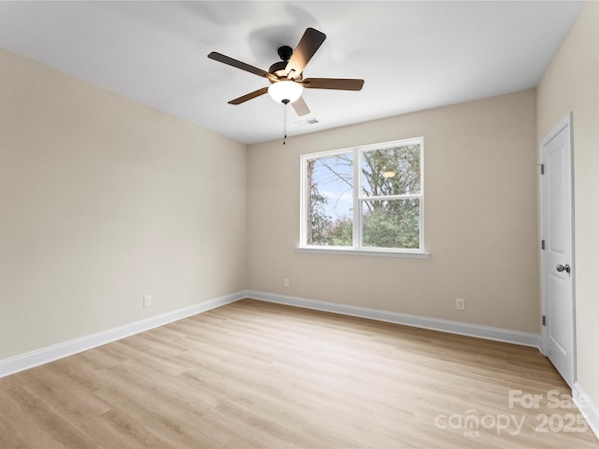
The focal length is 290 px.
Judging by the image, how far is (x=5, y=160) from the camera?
2.32 m

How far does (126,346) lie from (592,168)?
415 centimetres

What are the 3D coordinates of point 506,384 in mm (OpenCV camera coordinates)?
(1619, 1258, 2302)

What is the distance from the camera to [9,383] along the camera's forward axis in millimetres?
2200

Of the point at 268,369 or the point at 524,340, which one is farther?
the point at 524,340

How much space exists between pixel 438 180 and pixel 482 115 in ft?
2.71

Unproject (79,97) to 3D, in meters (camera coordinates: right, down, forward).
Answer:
(-2.21, -1.27, 2.81)

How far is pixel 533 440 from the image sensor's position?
1.70m

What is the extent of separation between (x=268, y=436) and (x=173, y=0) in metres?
2.80

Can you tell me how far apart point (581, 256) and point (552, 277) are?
2.57ft

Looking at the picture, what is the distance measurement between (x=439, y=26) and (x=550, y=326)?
2.78 m

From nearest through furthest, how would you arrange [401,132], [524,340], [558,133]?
[558,133] → [524,340] → [401,132]

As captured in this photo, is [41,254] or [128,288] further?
[128,288]

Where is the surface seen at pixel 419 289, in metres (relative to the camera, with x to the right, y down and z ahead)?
(1.50, 0.81, 3.63)

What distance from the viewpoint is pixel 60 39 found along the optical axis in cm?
221

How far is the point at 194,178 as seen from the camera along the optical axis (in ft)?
13.3

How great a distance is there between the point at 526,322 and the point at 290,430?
279 cm

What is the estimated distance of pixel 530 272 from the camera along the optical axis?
3.08 metres

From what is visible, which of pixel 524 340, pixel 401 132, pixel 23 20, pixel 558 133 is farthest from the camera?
pixel 401 132

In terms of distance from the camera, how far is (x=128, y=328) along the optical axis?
3.23 metres

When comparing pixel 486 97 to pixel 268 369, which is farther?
pixel 486 97

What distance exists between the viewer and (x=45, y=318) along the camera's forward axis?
8.42 feet

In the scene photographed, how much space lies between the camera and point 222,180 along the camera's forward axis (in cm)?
456
